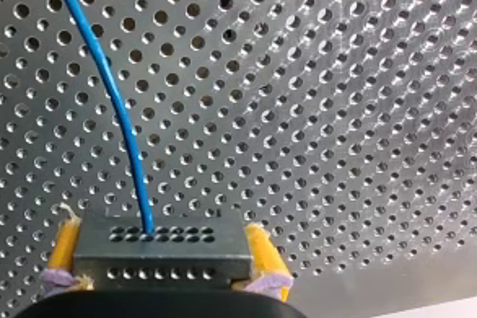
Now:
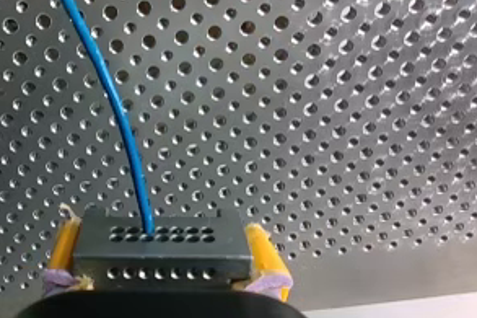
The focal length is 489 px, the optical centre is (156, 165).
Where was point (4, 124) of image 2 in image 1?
out of view
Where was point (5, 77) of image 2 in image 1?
out of view
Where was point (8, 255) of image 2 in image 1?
out of view
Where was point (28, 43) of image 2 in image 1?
out of view
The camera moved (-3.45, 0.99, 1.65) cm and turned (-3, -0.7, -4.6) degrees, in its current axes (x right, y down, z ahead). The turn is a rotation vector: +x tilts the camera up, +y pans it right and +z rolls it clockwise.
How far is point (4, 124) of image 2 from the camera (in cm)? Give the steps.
Match in image 1: out of view, so can't triangulate
Depth by eye ≈ 32.1 cm
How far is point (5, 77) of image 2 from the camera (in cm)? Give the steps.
Match in image 1: out of view, so can't triangulate
Depth by eye ≈ 30.3 cm
